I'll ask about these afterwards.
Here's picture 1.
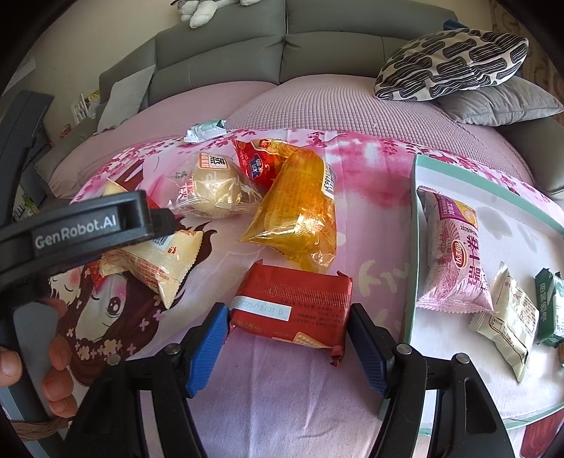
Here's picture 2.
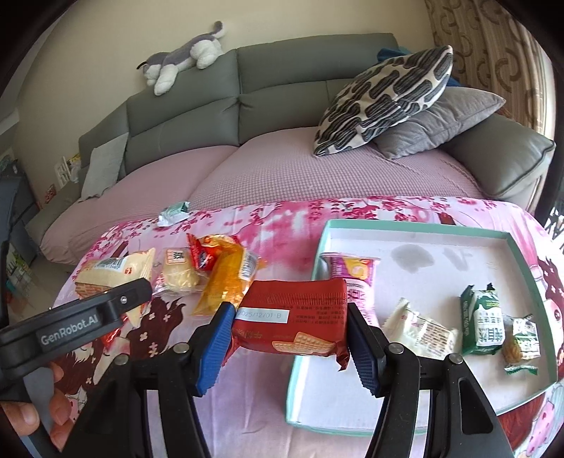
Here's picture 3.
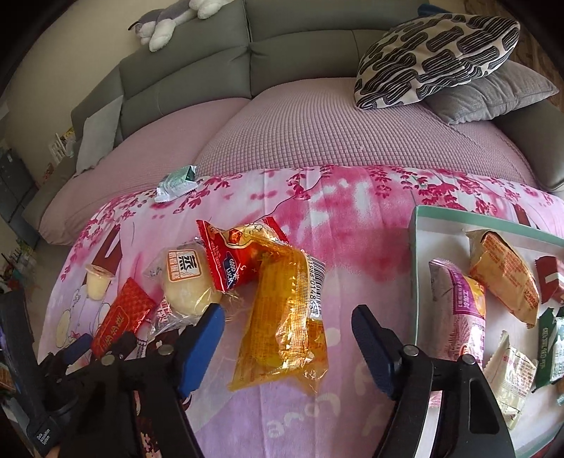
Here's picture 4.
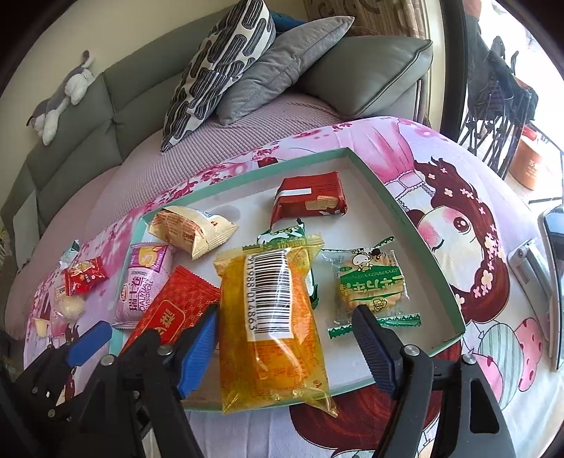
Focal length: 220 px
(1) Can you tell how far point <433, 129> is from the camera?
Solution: 63.6 centimeters.
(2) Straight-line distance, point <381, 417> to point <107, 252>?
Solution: 42.3 centimeters.
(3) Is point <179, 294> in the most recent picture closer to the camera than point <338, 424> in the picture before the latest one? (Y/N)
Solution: N.
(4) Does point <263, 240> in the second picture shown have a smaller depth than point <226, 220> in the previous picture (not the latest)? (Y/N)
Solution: N.
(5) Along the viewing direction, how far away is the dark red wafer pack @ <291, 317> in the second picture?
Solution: 10.7 centimeters.
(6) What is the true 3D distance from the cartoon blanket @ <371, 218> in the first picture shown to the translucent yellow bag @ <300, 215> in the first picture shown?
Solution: 7.9 centimeters.
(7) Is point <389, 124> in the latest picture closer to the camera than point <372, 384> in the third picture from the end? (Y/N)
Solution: N.
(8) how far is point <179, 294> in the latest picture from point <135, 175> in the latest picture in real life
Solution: 42.3 centimeters.
